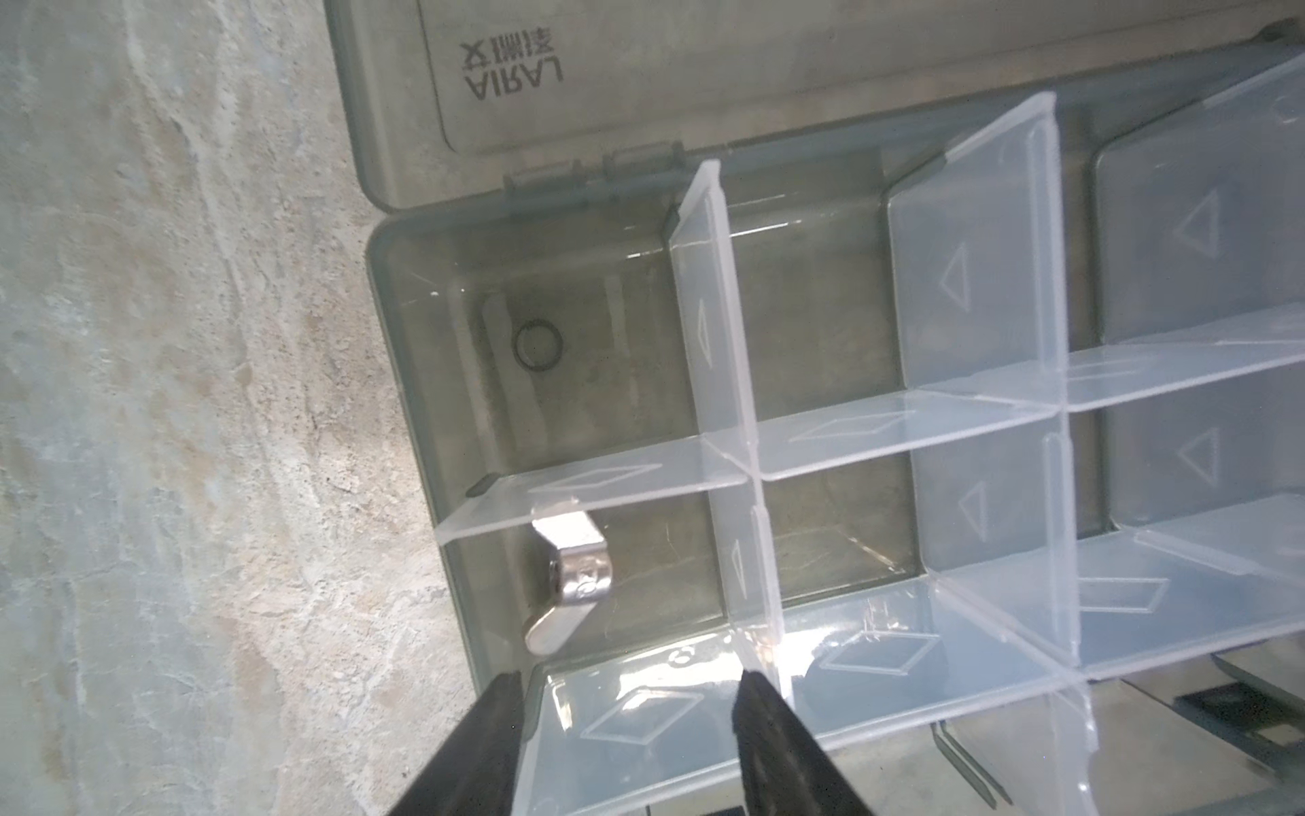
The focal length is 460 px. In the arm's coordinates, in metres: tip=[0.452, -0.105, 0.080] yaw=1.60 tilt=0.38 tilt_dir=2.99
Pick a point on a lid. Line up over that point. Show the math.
Lid: at (745, 72)
Spot straight below the gripper: (615, 588)
Gap right in the picture ≈ 0.043 m
Gap up in the picture ≈ 0.152 m
Picture right, in the arm's axes = (cos(yaw), sin(yaw)) = (cos(1.60), sin(1.60)) = (-0.029, 1.000)
Picture up, in the arm's axes = (-sin(yaw), cos(yaw)) = (-1.000, -0.029)
Move = gap right × picture right + gap up × picture up = 0.043 × (-0.029, 1.000) + 0.152 × (-1.000, -0.029) = (-0.153, 0.039) m
New position = tip + move = (0.452, -0.105) + (-0.153, 0.039) = (0.299, -0.066) m
Length of the move = √((-0.153)² + 0.039²) = 0.158 m
Already lined up (within 0.02 m)? 0.158 ≥ 0.02, so no
